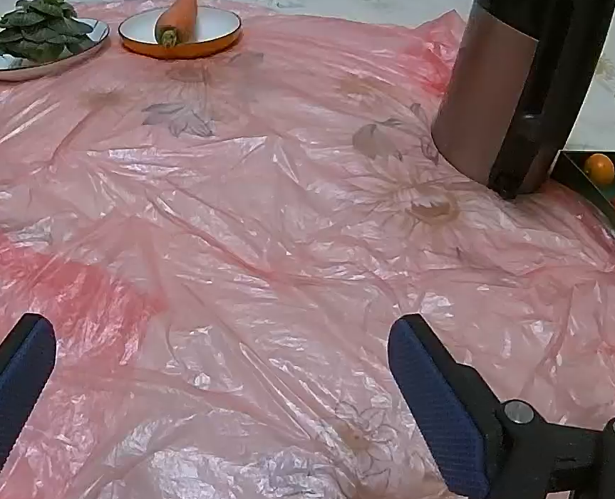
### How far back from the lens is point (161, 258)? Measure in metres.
approximately 0.270m

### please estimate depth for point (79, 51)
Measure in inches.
approximately 17.5in

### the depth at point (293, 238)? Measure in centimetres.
approximately 30.1cm

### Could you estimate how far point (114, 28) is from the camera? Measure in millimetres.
approximately 523mm

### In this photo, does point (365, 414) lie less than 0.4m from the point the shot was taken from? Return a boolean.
true

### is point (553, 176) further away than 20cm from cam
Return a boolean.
true

